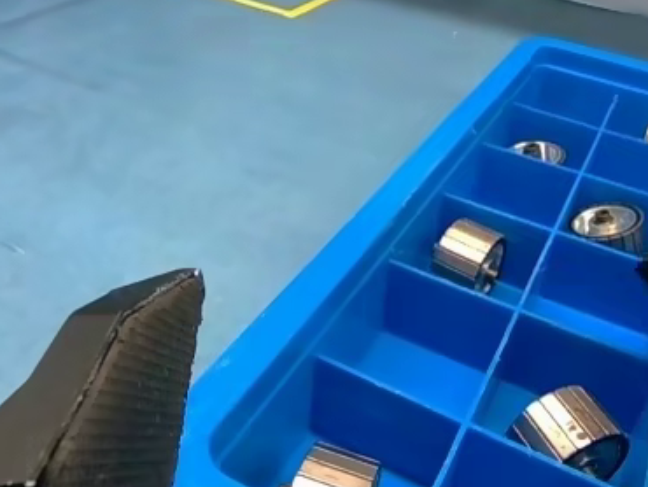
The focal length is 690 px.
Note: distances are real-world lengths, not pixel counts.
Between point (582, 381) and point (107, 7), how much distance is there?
0.48 meters

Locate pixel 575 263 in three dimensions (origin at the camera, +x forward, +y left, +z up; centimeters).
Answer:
(28.3, -10.4, -0.8)

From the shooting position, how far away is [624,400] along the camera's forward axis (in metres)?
0.23

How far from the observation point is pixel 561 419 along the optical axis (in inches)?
8.21

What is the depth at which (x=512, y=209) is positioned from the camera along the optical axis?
340mm

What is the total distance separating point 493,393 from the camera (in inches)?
9.47

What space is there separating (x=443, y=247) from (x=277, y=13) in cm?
37.6

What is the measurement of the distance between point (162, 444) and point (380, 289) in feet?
0.56

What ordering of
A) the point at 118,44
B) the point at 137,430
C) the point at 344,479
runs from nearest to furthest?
1. the point at 137,430
2. the point at 344,479
3. the point at 118,44

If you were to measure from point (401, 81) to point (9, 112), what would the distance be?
0.25m

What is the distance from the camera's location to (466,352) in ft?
0.85

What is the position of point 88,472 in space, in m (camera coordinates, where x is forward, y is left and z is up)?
(0.070, 0.023, -0.022)

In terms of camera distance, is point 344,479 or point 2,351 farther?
point 2,351

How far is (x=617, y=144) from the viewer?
0.35 m

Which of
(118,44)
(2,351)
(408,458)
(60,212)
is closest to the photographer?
(408,458)

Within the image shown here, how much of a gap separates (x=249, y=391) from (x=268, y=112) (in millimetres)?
272

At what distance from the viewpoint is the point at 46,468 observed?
0.06 m

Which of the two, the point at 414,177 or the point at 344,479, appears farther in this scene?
the point at 414,177

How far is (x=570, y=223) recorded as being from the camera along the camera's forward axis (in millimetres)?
313

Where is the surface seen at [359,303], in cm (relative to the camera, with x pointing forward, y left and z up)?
(23.8, -1.3, -2.0)

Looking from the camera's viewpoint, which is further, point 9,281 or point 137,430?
point 9,281

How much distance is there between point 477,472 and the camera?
0.20 m

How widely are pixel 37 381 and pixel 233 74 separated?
1.365 ft
